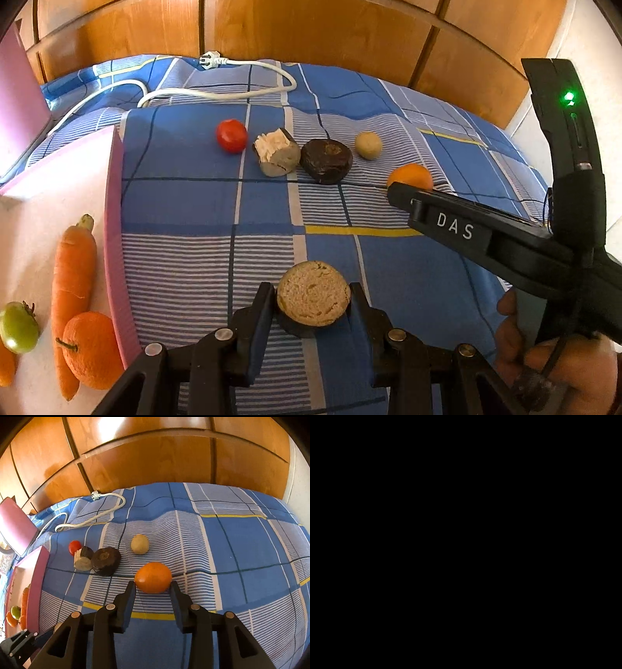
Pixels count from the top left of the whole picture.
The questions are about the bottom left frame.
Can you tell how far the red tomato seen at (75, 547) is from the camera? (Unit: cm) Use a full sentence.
The camera sees the red tomato seen at (75, 547) at a depth of 17.3 centimeters.
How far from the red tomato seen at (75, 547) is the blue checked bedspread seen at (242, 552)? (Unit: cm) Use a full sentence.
The blue checked bedspread seen at (242, 552) and the red tomato seen at (75, 547) sit about 25.9 centimeters from each other.
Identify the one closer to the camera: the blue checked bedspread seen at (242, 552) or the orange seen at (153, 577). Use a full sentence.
The blue checked bedspread seen at (242, 552) and the orange seen at (153, 577) differ in depth, and the closer of them is the orange.
